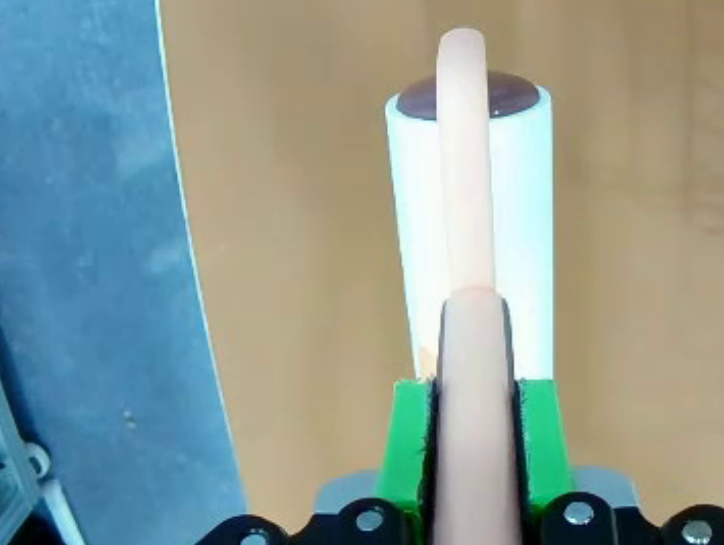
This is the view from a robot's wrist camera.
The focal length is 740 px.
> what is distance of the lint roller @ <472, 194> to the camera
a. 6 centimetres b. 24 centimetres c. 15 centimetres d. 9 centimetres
c
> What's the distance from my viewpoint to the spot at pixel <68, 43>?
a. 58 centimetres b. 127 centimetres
b
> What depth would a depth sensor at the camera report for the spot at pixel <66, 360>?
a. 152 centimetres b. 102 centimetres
a
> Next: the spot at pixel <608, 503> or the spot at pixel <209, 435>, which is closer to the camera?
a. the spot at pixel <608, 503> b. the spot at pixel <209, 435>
a
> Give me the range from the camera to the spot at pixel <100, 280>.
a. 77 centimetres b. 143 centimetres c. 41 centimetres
b
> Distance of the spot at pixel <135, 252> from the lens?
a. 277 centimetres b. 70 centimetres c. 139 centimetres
c
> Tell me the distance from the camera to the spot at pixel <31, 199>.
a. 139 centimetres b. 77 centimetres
a
